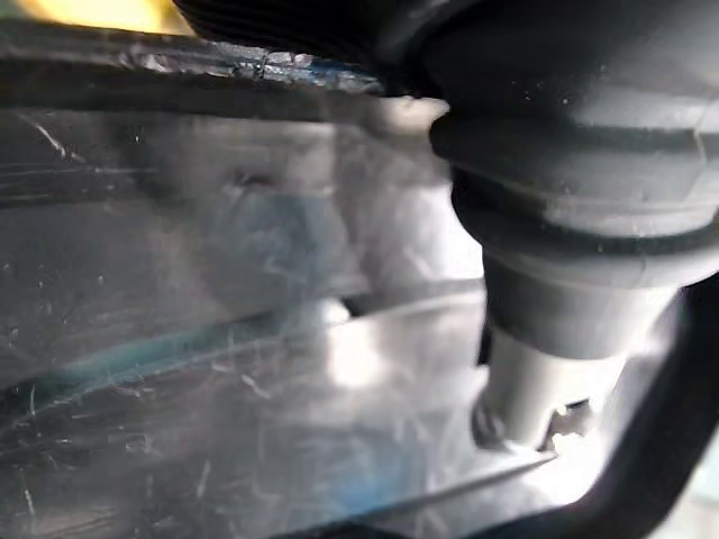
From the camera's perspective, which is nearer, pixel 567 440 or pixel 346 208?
pixel 567 440

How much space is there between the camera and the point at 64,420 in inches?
4.61

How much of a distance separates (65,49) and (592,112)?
12.3 cm

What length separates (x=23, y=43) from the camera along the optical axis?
0.08m

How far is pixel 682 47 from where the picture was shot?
0.153 feet

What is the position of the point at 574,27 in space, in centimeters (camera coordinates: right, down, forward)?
(2.9, -3.6, 4.9)

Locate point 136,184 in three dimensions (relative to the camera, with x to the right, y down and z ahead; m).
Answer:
(-0.073, -0.030, 0.106)

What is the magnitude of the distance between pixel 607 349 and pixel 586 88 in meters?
0.05

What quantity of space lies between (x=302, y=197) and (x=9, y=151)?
0.08 m

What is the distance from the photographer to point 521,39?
6.2cm

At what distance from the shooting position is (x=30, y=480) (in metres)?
0.12

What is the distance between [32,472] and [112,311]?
0.06m

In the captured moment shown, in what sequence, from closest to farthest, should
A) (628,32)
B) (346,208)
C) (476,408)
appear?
(628,32) → (476,408) → (346,208)

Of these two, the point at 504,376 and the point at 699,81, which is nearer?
the point at 699,81

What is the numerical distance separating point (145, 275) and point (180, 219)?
2.3cm

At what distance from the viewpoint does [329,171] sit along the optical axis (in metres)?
0.13

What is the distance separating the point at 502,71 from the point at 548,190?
0.02 meters

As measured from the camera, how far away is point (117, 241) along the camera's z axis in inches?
4.26

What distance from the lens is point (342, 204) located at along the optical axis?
0.455ft

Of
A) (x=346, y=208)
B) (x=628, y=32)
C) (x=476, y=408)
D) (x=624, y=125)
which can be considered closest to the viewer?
(x=628, y=32)

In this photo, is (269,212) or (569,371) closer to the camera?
(569,371)

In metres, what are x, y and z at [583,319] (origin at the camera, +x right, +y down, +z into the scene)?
(0.045, 0.008, 0.071)

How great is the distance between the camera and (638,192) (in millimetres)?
78
